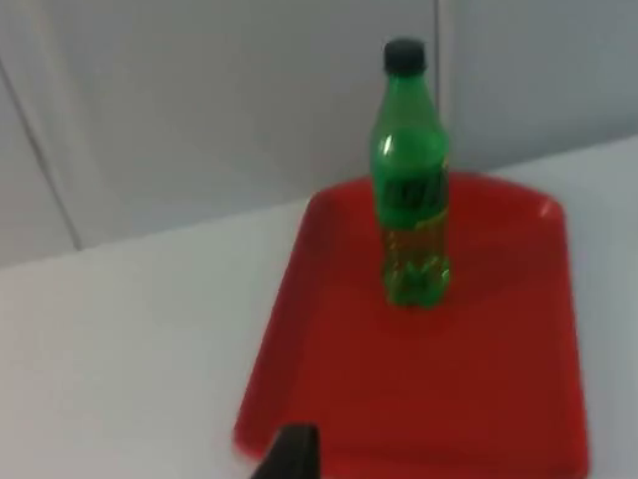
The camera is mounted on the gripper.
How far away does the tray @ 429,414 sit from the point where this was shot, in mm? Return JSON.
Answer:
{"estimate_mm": 568}
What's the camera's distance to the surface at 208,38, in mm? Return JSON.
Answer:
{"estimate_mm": 686}
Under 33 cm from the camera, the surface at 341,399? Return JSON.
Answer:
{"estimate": false}
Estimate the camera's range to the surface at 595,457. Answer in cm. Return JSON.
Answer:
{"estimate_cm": 52.9}
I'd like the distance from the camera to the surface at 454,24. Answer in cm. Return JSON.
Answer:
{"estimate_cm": 74.7}
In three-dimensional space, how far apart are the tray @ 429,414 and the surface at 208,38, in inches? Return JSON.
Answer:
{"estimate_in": 14.9}
